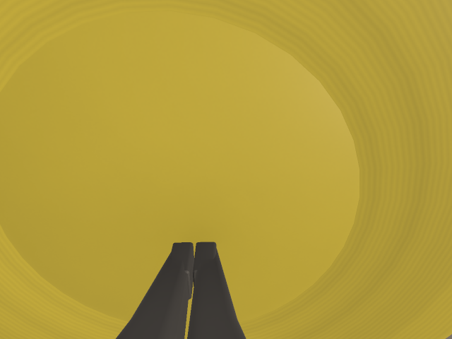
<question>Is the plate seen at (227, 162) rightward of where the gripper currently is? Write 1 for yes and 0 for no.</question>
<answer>1</answer>
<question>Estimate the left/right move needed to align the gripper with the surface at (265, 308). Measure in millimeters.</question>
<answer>30 millimeters right.</answer>
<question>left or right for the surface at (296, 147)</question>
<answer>right</answer>
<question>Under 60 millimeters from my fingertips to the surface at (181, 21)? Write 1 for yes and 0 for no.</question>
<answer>0</answer>
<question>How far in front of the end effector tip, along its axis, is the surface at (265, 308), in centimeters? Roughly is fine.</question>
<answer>1 centimeter from the fingertips.</answer>
